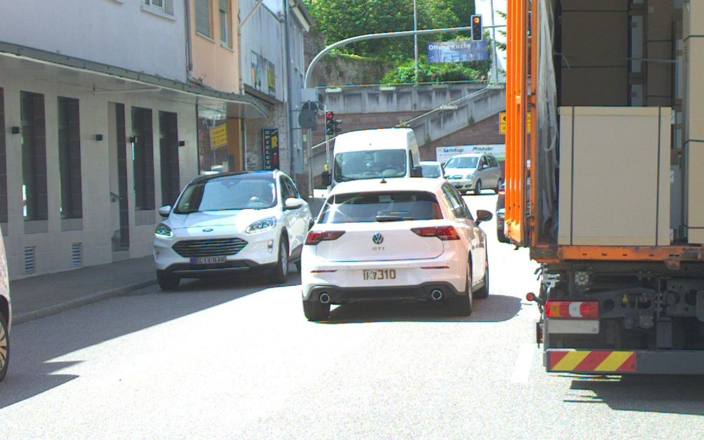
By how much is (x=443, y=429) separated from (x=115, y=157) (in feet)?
74.3

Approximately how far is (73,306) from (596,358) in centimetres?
1271

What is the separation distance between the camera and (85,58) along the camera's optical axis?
91.3 ft

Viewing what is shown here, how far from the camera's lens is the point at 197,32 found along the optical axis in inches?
1564

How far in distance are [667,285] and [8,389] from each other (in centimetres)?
531

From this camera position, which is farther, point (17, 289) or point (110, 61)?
point (110, 61)

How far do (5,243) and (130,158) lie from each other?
19643mm

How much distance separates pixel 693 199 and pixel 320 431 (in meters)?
3.36

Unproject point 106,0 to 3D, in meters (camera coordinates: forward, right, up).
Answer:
(33.49, -4.21, 3.74)

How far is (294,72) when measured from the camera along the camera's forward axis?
60.0 metres

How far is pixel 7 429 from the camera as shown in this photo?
1260 centimetres

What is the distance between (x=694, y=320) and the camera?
1318 cm

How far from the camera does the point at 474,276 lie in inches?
764

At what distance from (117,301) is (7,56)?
3.57 meters

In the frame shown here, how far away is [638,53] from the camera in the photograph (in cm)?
1733

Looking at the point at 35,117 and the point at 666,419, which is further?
the point at 35,117

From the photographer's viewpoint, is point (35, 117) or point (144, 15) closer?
point (35, 117)

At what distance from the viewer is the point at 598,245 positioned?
12770 mm

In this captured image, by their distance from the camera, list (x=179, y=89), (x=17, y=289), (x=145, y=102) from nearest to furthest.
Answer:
(x=17, y=289) → (x=179, y=89) → (x=145, y=102)

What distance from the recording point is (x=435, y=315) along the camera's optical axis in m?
20.3

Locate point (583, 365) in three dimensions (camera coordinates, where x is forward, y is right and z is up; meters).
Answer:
(12.99, 1.54, -0.96)

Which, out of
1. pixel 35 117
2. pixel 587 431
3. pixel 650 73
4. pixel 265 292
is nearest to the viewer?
pixel 587 431

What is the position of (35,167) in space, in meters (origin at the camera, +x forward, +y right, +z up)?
(29.42, -4.78, 0.79)
